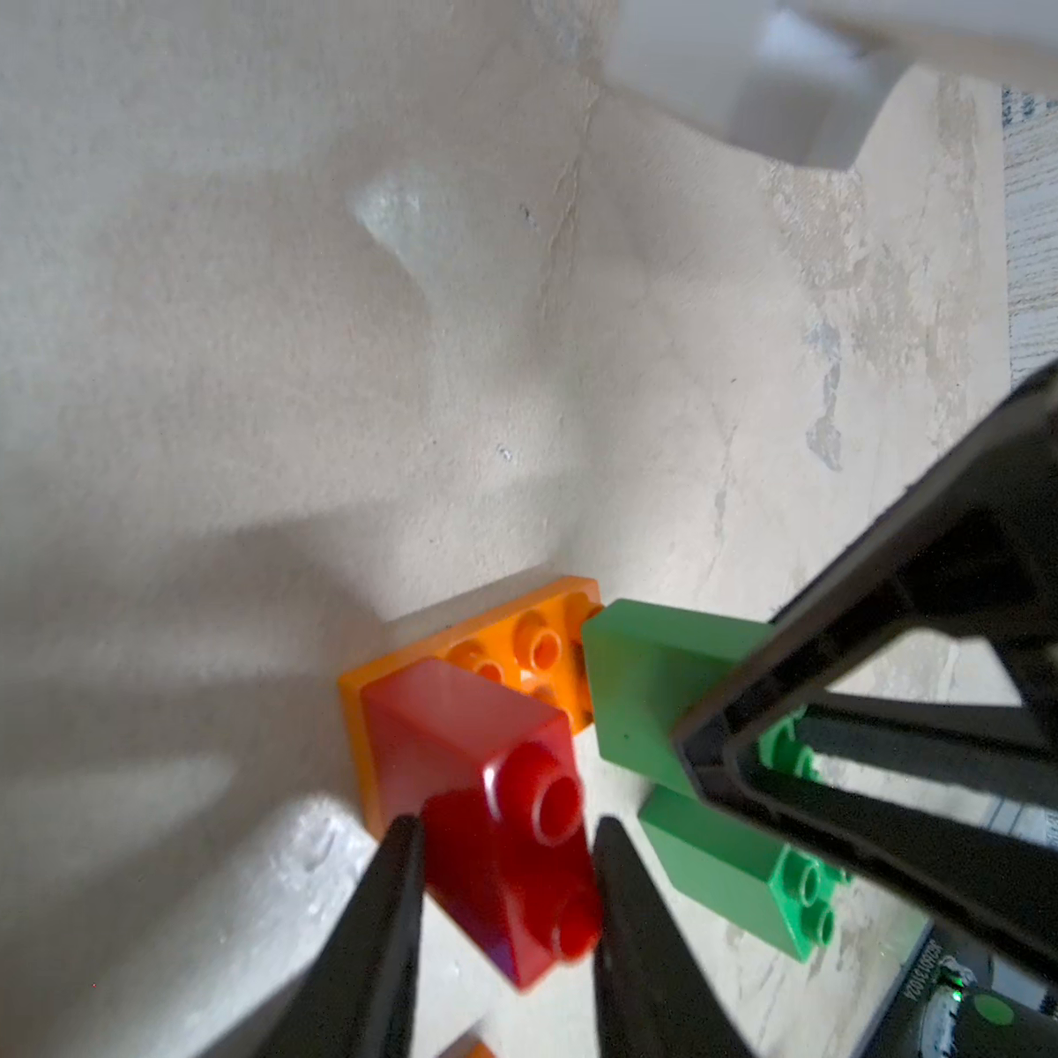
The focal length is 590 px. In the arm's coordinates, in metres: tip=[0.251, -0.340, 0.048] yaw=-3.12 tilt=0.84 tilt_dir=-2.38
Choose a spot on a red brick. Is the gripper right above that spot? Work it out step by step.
Red brick: at (473, 734)
Going straight down, the gripper lands at: (513, 848)
Error right in the picture ≈ -0.012 m
Error up in the picture ≈ 0.019 m
Picture right, in the arm's axes = (cos(yaw), sin(yaw)) = (cos(-3.12), sin(-3.12)) = (-1.000, -0.022)
Picture up, in the arm's axes = (-sin(yaw), cos(yaw)) = (0.022, -1.000)
Move = error right × picture right + error up × picture up = -0.012 × (-1.000, -0.022) + 0.019 × (0.022, -1.000) = (0.012, -0.019) m
Goal = tip + move = (0.251, -0.340) + (0.012, -0.019) = (0.263, -0.359) m
Length of the move = √(0.012² + (-0.019)²) = 0.022 m
Lined up (within 0.02 m)? 0.022 ≥ 0.02, so no
